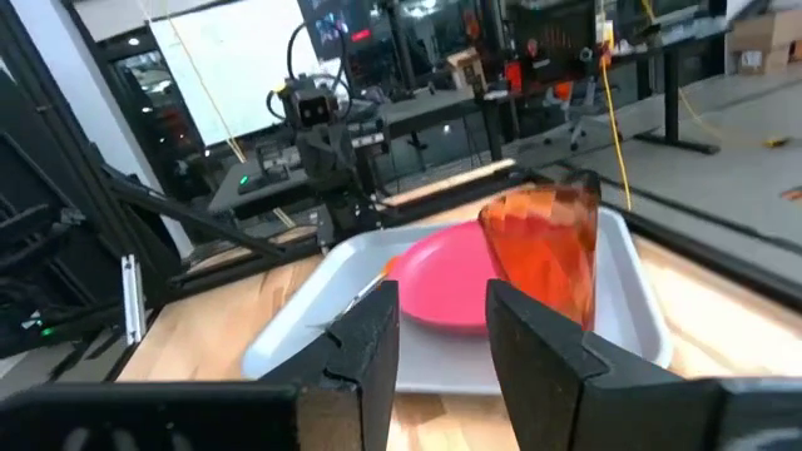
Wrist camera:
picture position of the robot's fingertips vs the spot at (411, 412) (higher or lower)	higher
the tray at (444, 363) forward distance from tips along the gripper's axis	0.245 m
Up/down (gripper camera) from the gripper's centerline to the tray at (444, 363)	down
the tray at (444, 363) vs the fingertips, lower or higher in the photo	lower
